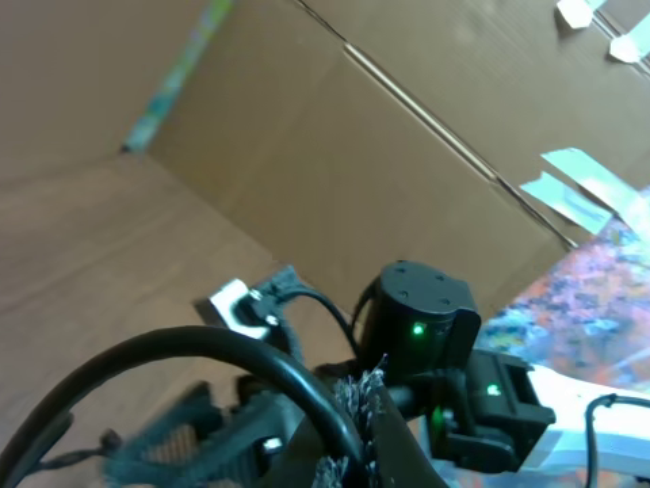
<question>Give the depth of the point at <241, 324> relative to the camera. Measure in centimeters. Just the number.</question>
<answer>27.1</answer>
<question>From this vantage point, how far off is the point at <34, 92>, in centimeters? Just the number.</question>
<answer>59.8</answer>
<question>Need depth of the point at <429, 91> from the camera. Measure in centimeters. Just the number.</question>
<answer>80.7</answer>
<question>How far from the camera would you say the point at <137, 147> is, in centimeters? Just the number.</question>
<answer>95.6</answer>
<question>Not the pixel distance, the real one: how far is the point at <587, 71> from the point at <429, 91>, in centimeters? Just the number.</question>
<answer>27.5</answer>
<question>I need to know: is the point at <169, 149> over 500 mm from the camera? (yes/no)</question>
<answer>Yes.</answer>
